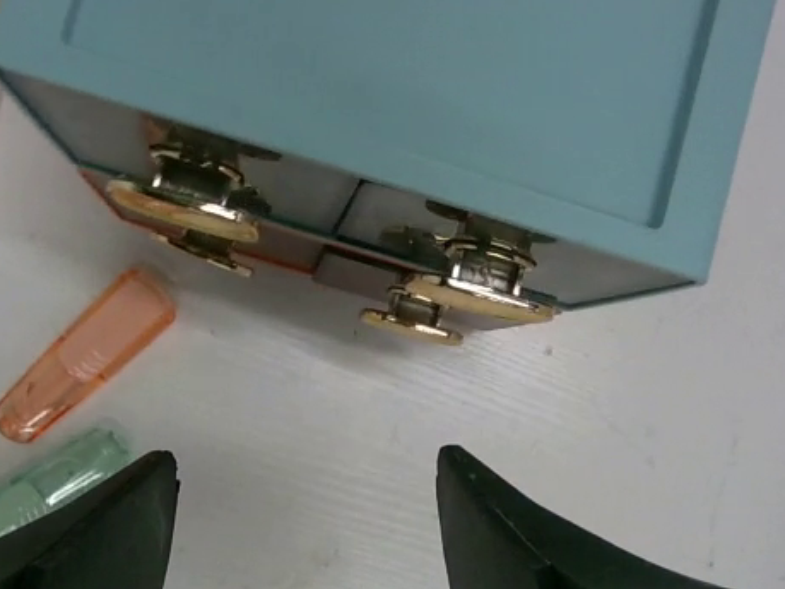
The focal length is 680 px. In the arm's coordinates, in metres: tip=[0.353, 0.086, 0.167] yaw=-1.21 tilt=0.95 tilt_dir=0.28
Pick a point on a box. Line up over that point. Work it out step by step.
Box: pixel (361, 79)
Going straight down, the gripper lands at: (282, 444)
Error right in the image ≈ 0.011 m
Error up in the image ≈ 0.081 m
Image right, in the arm's axes = (cos(yaw), sin(yaw)) = (cos(-1.21), sin(-1.21)) = (0.353, -0.936)
Image up, in the arm's axes = (-sin(yaw), cos(yaw)) = (0.936, 0.353)
Move = error right · image right + error up · image up = 0.011 · (0.353, -0.936) + 0.081 · (0.936, 0.353) = (0.080, 0.018) m
New position = tip + move = (0.353, 0.086) + (0.080, 0.018) = (0.433, 0.104) m
Distance to move = √(0.080² + 0.018²) = 0.082 m
Lined up before moving (within 0.02 m)? 0.082 ≥ 0.02, so no
